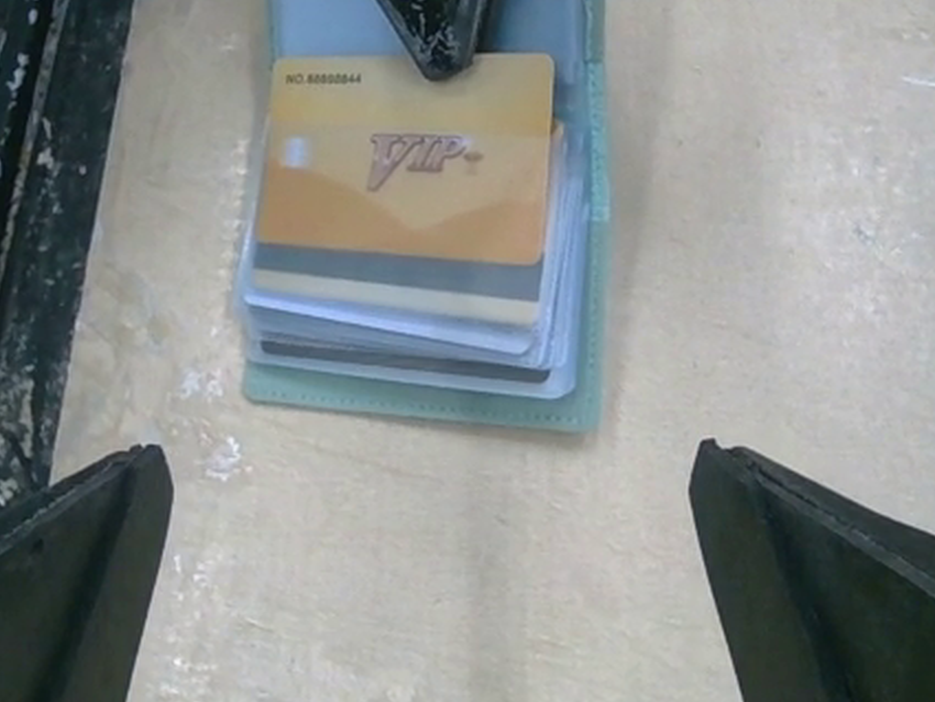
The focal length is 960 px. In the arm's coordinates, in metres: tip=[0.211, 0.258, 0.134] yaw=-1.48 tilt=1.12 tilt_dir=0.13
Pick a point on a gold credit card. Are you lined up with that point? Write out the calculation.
Gold credit card: pixel (403, 159)
Spot straight below the gripper: (470, 561)
Offset right in the image: about -0.013 m
Offset up in the image: about 0.100 m
Image right, in the arm's axes = (cos(yaw), sin(yaw)) = (cos(-1.48), sin(-1.48)) = (0.091, -0.996)
Image up, in the arm's axes = (-sin(yaw), cos(yaw)) = (0.996, 0.091)
Move = offset right * image right + offset up * image up = -0.013 * (0.091, -0.996) + 0.100 * (0.996, 0.091) = (0.098, 0.022) m
Goal = tip + move = (0.211, 0.258) + (0.098, 0.022) = (0.309, 0.280) m
Distance to move = sqrt(0.098^2 + 0.022^2) = 0.100 m
Lined up (within 0.02 m)? 0.100 >= 0.02, so no
